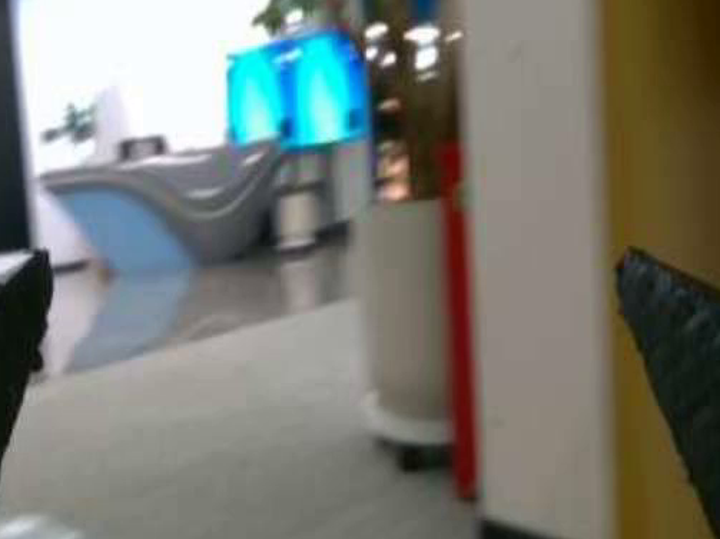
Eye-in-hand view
**How far does the camera sit from the spot at (488, 275)?**
126.3 cm

**Give me the direct distance from the spot at (488, 275) to the spot at (644, 516).**
86.5 cm

**Check whether the distance from the camera to the spot at (583, 270) exceeds 250 cm. (Y/N)**
N

**Taking 21 cm as the threshold, is the spot at (644, 516) beyond it from the camera? (Y/N)**
Y

**The spot at (554, 389): less than 63 cm from camera? (Y/N)**
N

**What distance separates the spot at (491, 352) from the camera?**
126.4 cm

**I'd like the distance from the camera to the spot at (649, 183).**
37.8 cm

**how far away is the spot at (589, 513) from the camera in this shot**
114.3 cm

